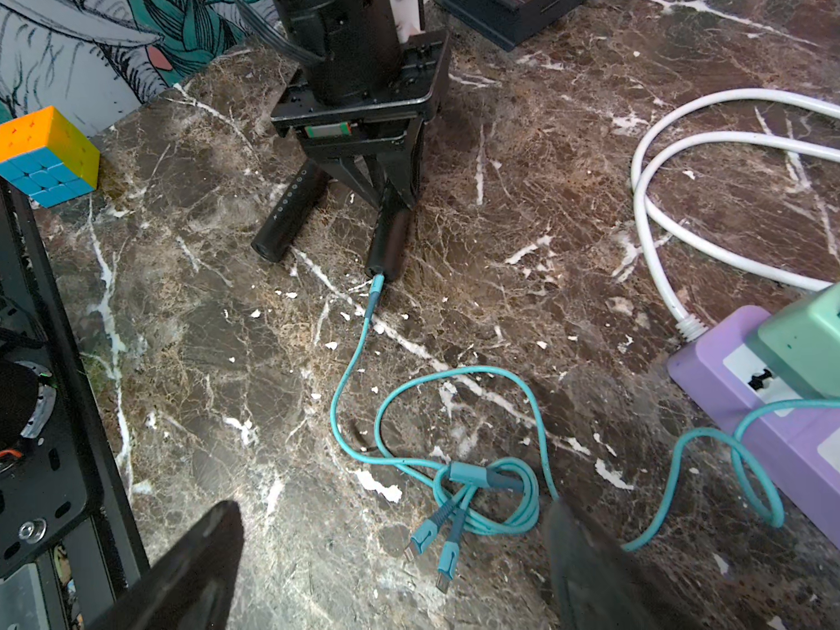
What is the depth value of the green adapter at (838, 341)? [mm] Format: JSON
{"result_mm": 157}
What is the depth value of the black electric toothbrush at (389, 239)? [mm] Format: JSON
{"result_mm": 276}
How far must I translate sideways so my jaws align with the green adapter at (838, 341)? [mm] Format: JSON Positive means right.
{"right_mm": 185}
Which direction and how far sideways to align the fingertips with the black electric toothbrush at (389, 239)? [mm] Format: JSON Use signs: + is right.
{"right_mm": -3}
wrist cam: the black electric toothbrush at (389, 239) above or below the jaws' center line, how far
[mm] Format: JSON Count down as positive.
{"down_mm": -2}
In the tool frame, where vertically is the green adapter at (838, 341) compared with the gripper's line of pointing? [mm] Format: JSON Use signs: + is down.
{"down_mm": -4}
